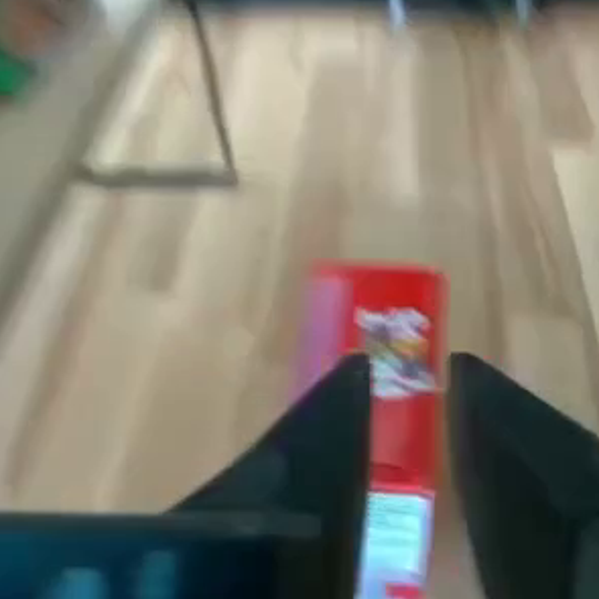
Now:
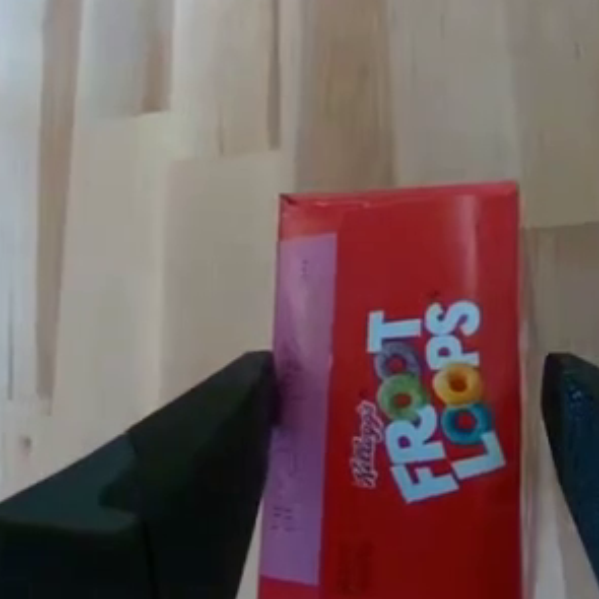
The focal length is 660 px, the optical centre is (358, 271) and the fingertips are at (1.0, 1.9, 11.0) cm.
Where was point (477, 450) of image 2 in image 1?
[415, 378]
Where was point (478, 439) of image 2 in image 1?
[416, 373]
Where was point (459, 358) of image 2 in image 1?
[409, 334]
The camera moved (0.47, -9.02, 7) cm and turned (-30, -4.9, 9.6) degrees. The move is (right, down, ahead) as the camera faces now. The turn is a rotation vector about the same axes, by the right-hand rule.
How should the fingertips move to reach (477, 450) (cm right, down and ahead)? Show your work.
Match in image 1: (415, 378)
Lens distortion: small
With the camera's turn undone = (415, 378) rotated by (30, 4.9, -9.6) degrees = (466, 3)
Shift in y = 3 − 450 = -447 px
Pixels from centre = 3 − 271 = -268 px
Depth = (focal length × move down − pixels from centre × move ahead) ÷ shift = (660 × (-9.02) − (-268) × 7) ÷ (-447) = (-5953.2 − (-1876)) ÷ (-447) = -4077.2 ÷ (-447) = 9.1 cm
Right of the camera = (x − centre x) × depth ÷ focal length = (477 − 358) × 9.1 ÷ 660 = 1.6 cm
Down from the camera = (y − centre y) × depth ÷ focal length = (450 − 271) × 9.1 ÷ 660 = 2.5 cm
Offset = (right, down, depth) − fingertips = (1.6, 2.5, 9.1) − (1.0, 1.9, 11.0) = (0.6, 0.6, -1.9) cm
Between the fingers? yes
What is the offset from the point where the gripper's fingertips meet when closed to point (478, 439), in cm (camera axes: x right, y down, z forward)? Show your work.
Match in image 1: (416, 373)
Lens distortion: small
With the camera's turn undone = (416, 373) rotated by (30, 4.9, -9.6) degrees = (467, -2)
Shift in y = -2 − 439 = -441 px
Pixels from centre = -2 − 271 = -273 px
Depth = (focal length × move down − pixels from centre × move ahead) ÷ shift = (660 × (-9.02) − (-273) × 7) ÷ (-441) = (-5953.2 − (-1911)) ÷ (-441) = -4042.2 ÷ (-441) = 9.2 cm
Right of the camera = (x − centre x) × depth ÷ focal length = (478 − 358) × 9.2 ÷ 660 = 1.7 cm
Down from the camera = (y − centre y) × depth ÷ focal length = (439 − 271) × 9.2 ÷ 660 = 2.3 cm
Offset = (right, down, depth) − fingertips = (1.7, 2.3, 9.2) − (1.0, 1.9, 11.0) = (0.7, 0.4, -1.8) cm
Between the fingers? yes
